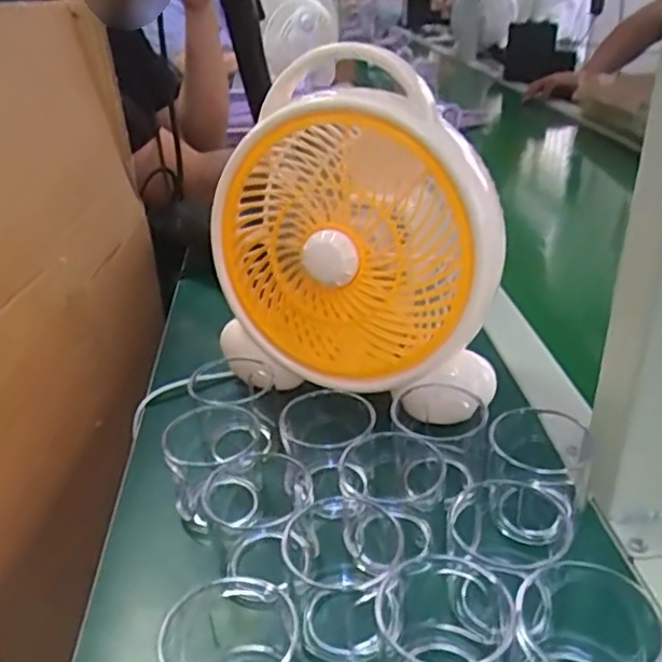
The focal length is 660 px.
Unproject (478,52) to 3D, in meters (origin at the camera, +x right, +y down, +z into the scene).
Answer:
(0.512, -0.969, 2.309)

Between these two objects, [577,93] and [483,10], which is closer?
[577,93]

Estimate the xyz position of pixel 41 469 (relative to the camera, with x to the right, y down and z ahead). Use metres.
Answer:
(-0.307, 0.147, 0.704)

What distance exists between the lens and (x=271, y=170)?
530 millimetres

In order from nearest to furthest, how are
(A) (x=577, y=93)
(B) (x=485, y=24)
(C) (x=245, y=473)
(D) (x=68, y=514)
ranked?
(C) (x=245, y=473)
(D) (x=68, y=514)
(A) (x=577, y=93)
(B) (x=485, y=24)

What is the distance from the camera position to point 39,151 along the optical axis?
2.283 feet

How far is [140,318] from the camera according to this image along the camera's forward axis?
0.72 metres

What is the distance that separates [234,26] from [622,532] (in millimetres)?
697

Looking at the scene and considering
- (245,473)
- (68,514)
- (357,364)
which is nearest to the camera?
(245,473)

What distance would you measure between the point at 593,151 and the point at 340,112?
101.0cm

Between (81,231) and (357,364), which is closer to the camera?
(357,364)

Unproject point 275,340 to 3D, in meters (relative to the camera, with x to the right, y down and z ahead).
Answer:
(-0.043, 0.007, 0.509)

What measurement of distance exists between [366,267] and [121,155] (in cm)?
35.9

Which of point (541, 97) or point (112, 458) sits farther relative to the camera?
point (541, 97)

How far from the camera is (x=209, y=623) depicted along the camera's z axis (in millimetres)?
334

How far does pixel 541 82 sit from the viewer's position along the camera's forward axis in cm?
158.0

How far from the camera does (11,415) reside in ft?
2.36

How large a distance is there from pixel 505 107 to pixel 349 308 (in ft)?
5.14

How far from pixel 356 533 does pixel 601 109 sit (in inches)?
41.95

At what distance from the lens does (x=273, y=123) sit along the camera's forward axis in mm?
406

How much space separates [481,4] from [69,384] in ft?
8.05

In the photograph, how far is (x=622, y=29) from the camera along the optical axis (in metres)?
1.45

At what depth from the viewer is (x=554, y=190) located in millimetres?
1887
